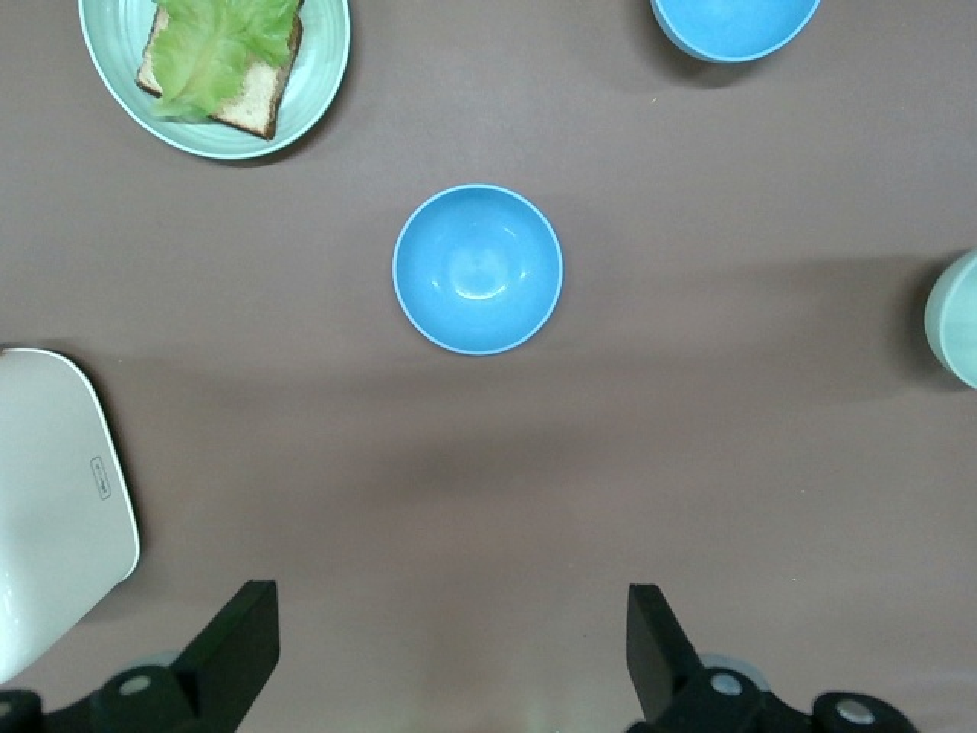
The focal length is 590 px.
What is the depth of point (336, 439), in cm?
55.2
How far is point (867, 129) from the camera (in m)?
0.507
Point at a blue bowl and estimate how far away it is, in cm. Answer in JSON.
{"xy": [480, 269], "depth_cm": 50.4}
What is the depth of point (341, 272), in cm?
51.7
